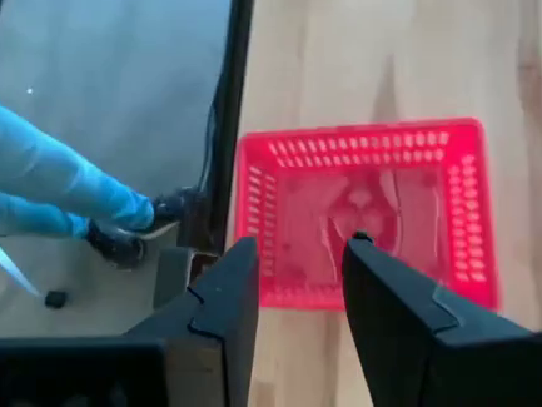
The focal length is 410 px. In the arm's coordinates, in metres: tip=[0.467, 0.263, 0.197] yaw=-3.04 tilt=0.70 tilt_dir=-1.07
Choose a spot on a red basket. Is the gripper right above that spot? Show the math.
Red basket: at (388, 180)
Where the gripper would land: (365, 281)
Gap right in the image ≈ 0.022 m
Gap up in the image ≈ 0.072 m
Image right, in the arm's axes = (cos(yaw), sin(yaw)) = (cos(-3.04), sin(-3.04)) = (-0.995, -0.101)
Image up, in the arm's axes = (-sin(yaw), cos(yaw)) = (0.101, -0.995)
Move = gap right * image right + gap up * image up = 0.022 * (-0.995, -0.101) + 0.072 * (0.101, -0.995) = (-0.015, -0.074) m
Goal = tip + move = (0.467, 0.263) + (-0.015, -0.074) = (0.452, 0.189) m
Length of the move = sqrt((-0.015)^2 + (-0.074)^2) = 0.076 m
Lined up (within 0.02 m)? 0.076 >= 0.02, so no
